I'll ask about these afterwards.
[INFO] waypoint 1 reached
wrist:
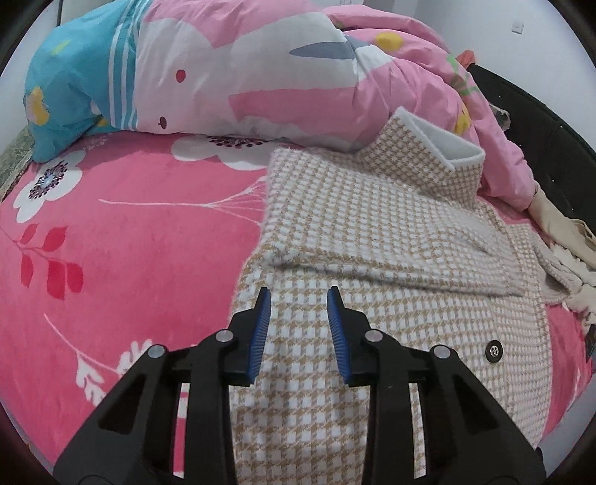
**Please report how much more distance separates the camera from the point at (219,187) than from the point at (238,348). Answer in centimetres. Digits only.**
20.8

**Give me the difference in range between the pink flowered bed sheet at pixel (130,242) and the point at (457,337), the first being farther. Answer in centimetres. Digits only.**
3.1

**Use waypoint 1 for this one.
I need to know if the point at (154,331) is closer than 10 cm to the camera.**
No.

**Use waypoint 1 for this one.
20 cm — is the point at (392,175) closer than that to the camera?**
No.

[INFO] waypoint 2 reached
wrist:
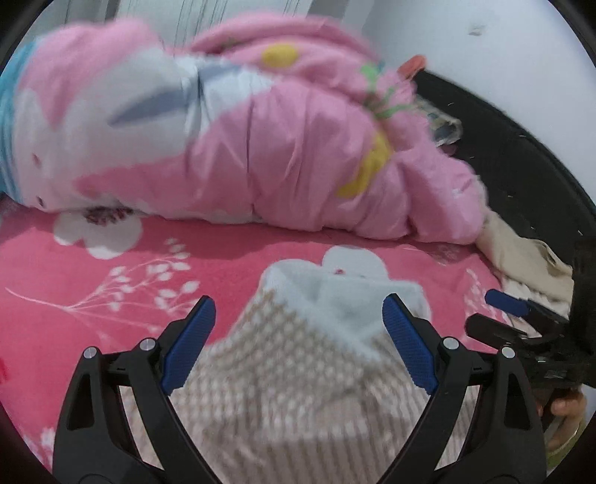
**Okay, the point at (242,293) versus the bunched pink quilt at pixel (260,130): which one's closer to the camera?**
bunched pink quilt at pixel (260,130)

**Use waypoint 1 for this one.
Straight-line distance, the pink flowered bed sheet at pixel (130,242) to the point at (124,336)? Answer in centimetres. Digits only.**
10.2

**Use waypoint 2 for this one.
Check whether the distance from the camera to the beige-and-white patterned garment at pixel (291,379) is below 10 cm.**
No.

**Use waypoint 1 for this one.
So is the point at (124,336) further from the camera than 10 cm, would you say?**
Yes.

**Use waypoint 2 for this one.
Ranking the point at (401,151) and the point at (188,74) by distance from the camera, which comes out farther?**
point at (401,151)

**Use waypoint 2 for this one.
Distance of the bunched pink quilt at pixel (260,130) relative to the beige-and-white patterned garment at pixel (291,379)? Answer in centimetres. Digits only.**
24.3

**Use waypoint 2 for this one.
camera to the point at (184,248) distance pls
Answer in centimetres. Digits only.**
27.3

